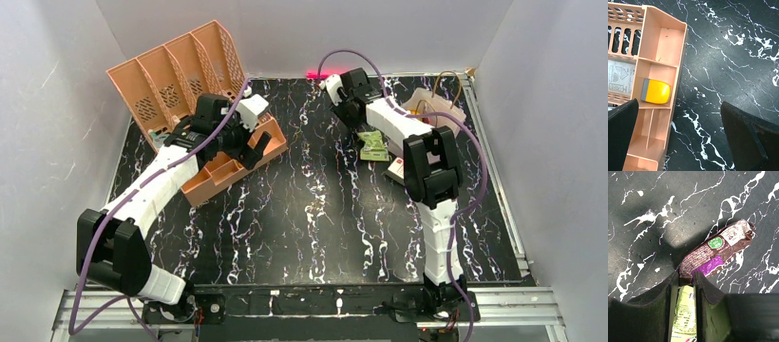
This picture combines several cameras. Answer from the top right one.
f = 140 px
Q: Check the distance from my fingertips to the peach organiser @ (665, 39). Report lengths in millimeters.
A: 196
